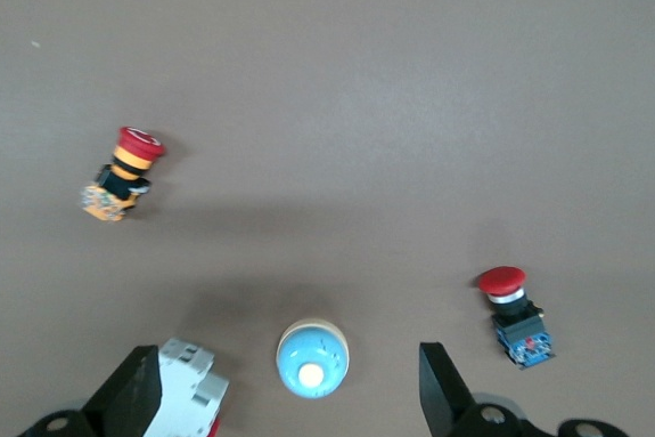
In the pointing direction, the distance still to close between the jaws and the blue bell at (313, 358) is 19 cm.
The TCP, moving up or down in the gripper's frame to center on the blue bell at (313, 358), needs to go 10 cm down.
